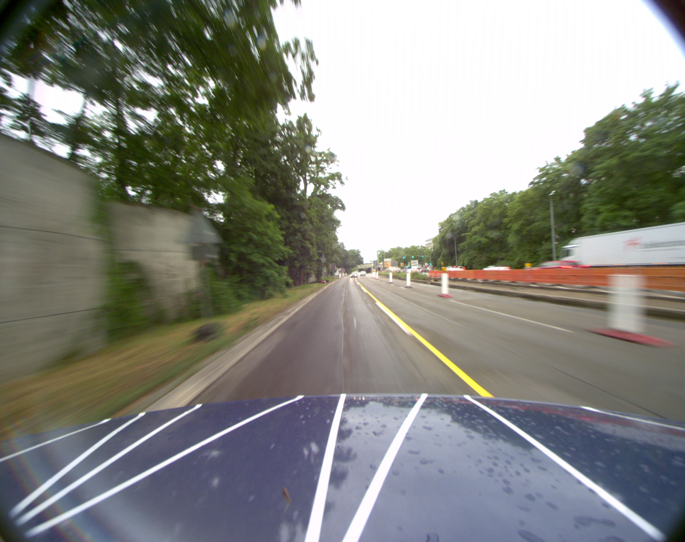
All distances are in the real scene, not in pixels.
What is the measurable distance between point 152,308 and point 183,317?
3.71ft

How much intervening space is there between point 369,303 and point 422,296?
4045 mm

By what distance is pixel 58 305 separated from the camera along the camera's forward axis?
4467 mm

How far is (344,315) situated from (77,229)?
727cm

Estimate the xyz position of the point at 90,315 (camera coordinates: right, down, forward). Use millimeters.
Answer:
(-5357, 892, 5087)

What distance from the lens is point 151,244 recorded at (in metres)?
7.72

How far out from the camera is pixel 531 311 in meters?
8.38

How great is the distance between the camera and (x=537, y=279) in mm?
17035

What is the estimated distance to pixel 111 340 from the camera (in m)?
5.50

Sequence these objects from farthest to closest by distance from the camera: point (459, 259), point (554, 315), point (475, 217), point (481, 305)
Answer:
point (459, 259), point (475, 217), point (481, 305), point (554, 315)

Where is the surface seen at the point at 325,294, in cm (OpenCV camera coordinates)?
(-133, 156, 1769)

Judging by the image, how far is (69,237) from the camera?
4.75 m

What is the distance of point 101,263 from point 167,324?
2840mm

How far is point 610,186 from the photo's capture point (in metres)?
22.4

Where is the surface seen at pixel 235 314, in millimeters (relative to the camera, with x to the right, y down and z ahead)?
(-4132, 1569, 9195)

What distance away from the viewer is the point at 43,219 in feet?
14.2

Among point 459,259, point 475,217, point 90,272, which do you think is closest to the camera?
point 90,272

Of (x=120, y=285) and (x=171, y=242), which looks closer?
(x=120, y=285)

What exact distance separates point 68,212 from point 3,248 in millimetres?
1256

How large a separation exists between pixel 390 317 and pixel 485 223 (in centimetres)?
4693

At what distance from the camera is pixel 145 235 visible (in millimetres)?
7608

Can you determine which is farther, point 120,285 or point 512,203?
point 512,203

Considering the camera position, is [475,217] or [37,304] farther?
[475,217]
